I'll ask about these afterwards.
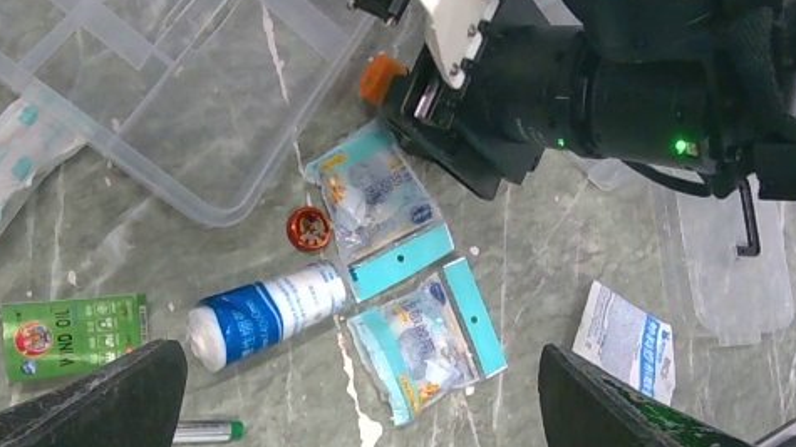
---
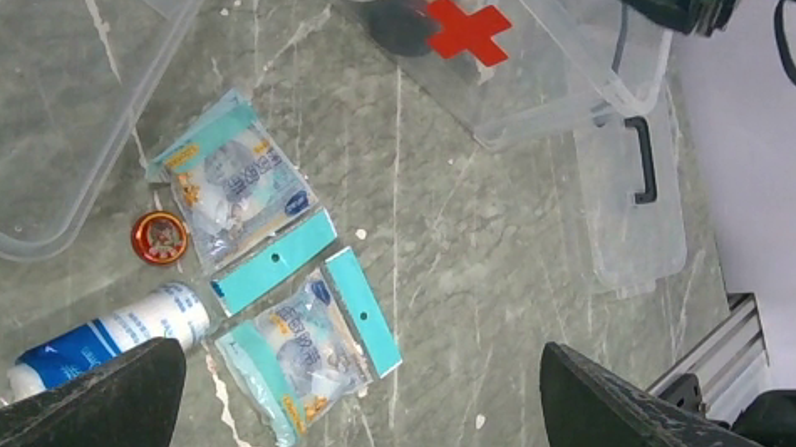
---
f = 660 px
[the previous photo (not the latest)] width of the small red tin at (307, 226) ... 3 centimeters
